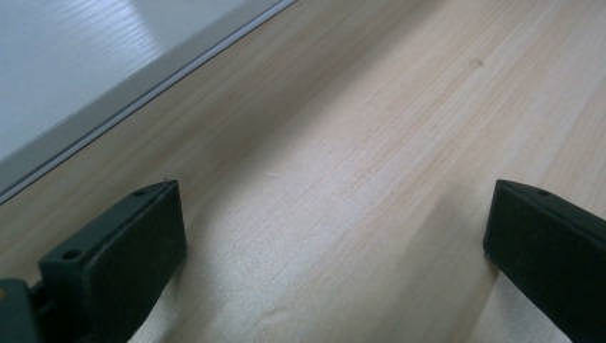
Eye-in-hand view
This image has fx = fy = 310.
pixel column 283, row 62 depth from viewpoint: 5.2 in
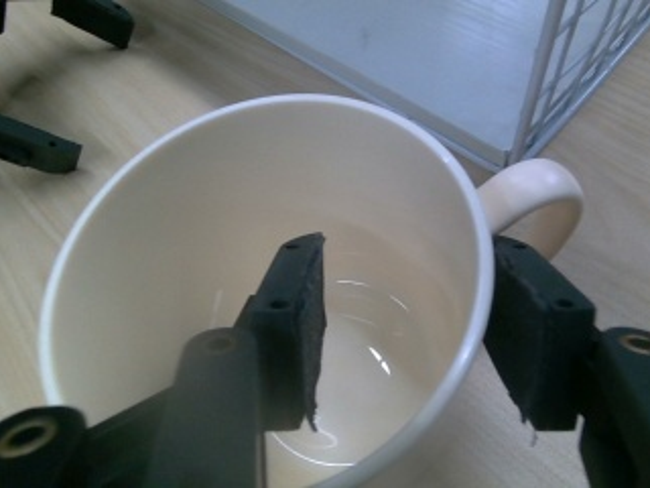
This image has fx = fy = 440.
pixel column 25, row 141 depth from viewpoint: 8.3 in
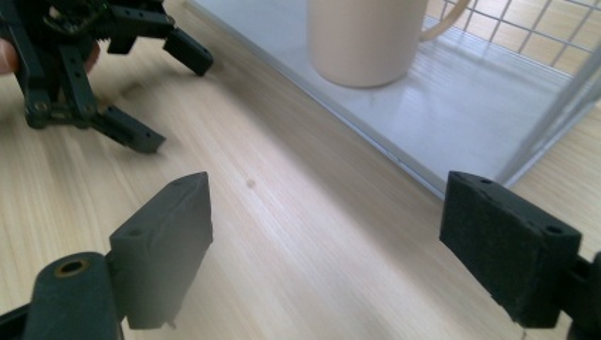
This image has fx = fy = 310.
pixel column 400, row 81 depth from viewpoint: 9.3 in
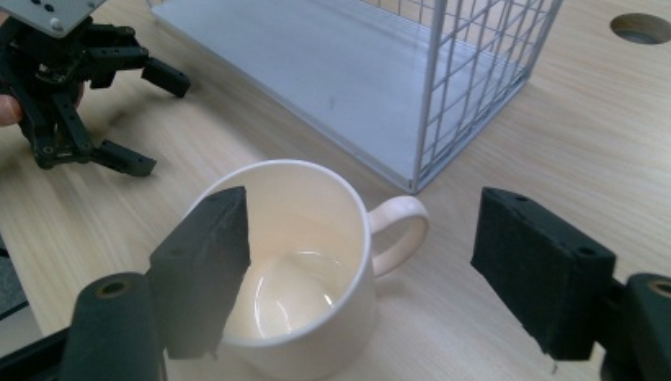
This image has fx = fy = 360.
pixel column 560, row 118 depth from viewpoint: 11.0 in
